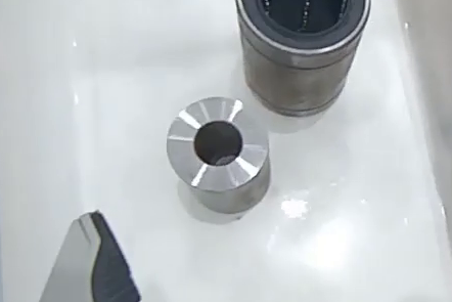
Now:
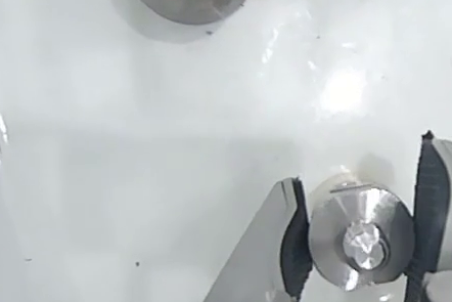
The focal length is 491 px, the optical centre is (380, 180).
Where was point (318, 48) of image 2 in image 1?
[306, 226]
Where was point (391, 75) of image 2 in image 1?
[353, 242]
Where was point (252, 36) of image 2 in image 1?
[265, 219]
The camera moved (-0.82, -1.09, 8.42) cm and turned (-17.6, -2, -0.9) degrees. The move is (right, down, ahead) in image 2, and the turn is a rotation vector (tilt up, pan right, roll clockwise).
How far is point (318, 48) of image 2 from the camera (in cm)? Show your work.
Same point in image 1: (306, 226)
Lens distortion: small
Corrected for the turn = (306, 226) rotated by (17.6, 2, 0.9) degrees = (323, 72)
Parallax in y = 72 − 48 = 24 px
Pixels from centre = 72 − 180 = -108 px
Depth = (focal length × move down − pixels from centre × move ahead) / parallax = (491 × (-1.09) − (-108) × 8.42) / 24 = (-535.19 − (-909.36)) / 24 = 374.17 / 24 = 15.6 cm
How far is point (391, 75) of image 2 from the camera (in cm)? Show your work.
Same point in image 1: (353, 242)
Lens distortion: small
Corrected for the turn = (353, 242) rotated by (17.6, 2, 0.9) degrees = (370, 90)
Parallax in x = 370 − 391 = -21 px
Pixels from centre = 370 − 380 = -10 px
Depth = (focal length × move right − pixels from centre × move ahead) / parallax = (491 × (-0.82) − (-10) × 8.42) / (-21) = (-402.62 − (-84.2)) / (-21) = -318.42 / (-21) = 15.2 cm
